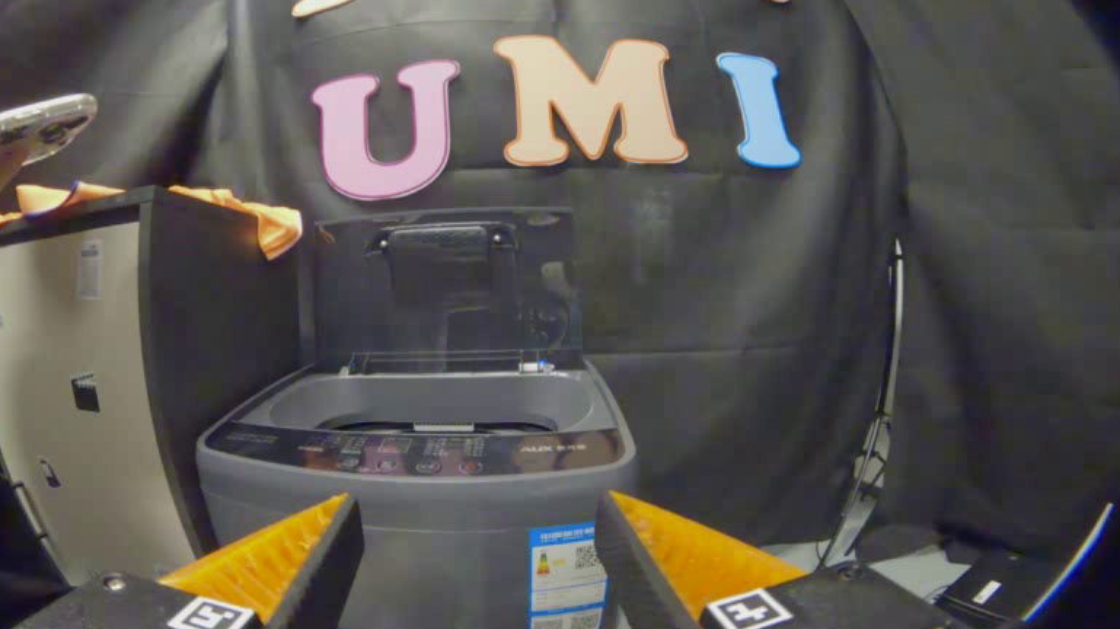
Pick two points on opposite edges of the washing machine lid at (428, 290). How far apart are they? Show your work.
Actual size ~ 35.4 cm
Endpoints: (304, 292), (575, 289)
Size in the image = sqrt((575 - 304)**2 + (292 - 289)**2) = 271 px
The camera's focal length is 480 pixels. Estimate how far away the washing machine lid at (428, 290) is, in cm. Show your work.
Depth = focal length * actual size / size in the image = 480 * 35.4 / 271 = 62.7 cm
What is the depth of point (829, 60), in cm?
74.4
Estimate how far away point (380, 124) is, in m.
0.817
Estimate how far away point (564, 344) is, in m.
0.586
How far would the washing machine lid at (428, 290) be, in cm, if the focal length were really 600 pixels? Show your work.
Depth = focal length * actual size / size in the image = 600 * 35.4 / 271 = 78.4 cm
